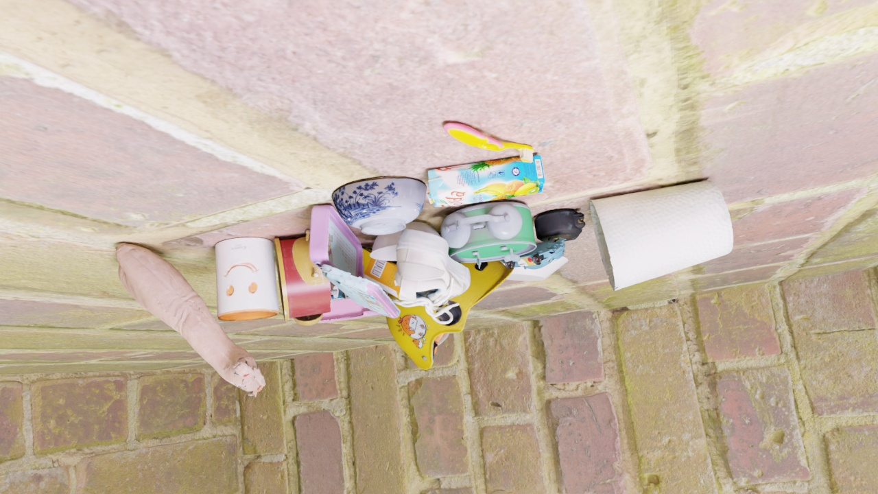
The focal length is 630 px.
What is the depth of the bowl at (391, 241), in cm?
89.8
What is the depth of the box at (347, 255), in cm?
83.2
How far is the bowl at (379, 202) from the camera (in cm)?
73.9
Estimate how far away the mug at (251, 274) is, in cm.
88.7
